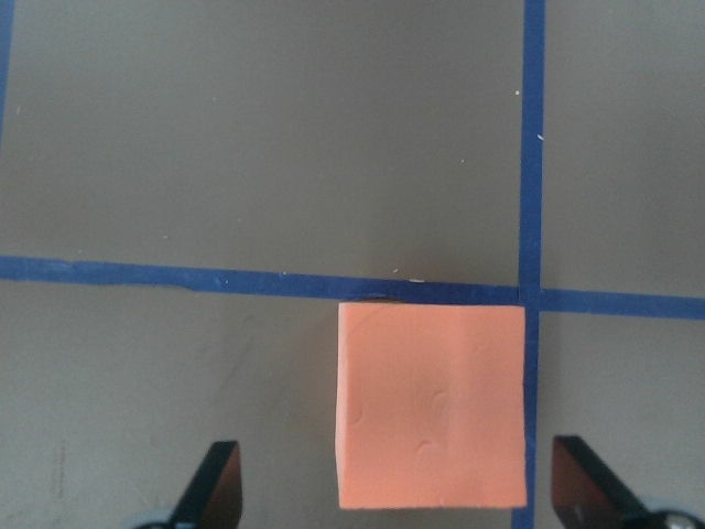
Can you measure the surface at column 181, row 442 to the surface at column 138, row 457? Give it in mm.

18 millimetres

In this picture, how far from the camera is the surface at column 490, row 268? Give it in mm.

221 millimetres

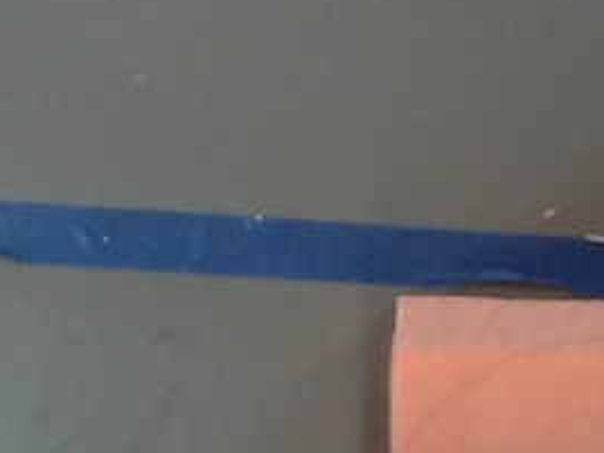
Can you measure the surface at column 546, row 246 to the surface at column 413, row 402? Give it in mm.

65 millimetres

In this picture, how far from the camera is the surface at column 546, row 246? Give it in mm.

169 millimetres

